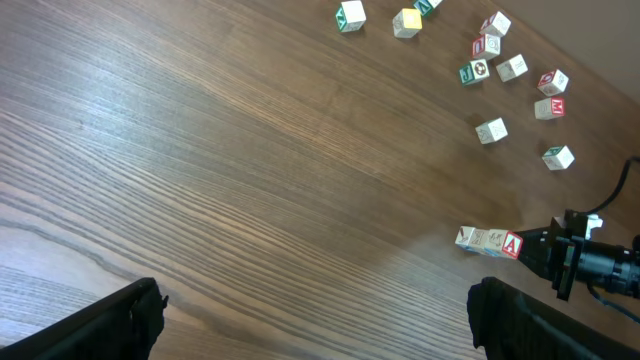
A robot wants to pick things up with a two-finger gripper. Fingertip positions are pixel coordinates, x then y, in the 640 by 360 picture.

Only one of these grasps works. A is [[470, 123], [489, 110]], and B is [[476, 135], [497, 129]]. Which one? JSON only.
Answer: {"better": "B", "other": "slips"}

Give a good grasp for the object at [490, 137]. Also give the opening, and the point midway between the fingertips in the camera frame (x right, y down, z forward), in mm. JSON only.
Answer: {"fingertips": [[480, 115], [488, 151]], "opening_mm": 60, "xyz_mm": [269, -78, 529]}

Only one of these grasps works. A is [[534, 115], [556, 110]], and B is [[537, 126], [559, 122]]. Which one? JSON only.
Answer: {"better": "A", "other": "slips"}

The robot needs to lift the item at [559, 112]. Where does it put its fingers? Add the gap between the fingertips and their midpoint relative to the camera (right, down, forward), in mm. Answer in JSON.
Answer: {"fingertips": [[542, 93], [549, 127]], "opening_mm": 62, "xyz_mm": [401, -125, 572]}

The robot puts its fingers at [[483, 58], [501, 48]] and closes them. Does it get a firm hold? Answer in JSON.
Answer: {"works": false, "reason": "misses"}

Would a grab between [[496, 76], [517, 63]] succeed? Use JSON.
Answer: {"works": true}

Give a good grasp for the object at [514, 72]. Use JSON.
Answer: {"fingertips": [[496, 73], [510, 55]]}

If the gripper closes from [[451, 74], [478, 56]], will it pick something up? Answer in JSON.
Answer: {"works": false, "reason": "blocked"}

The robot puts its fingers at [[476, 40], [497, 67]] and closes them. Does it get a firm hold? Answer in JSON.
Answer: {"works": false, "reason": "misses"}

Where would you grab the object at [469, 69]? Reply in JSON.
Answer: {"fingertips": [[470, 59], [474, 92]]}

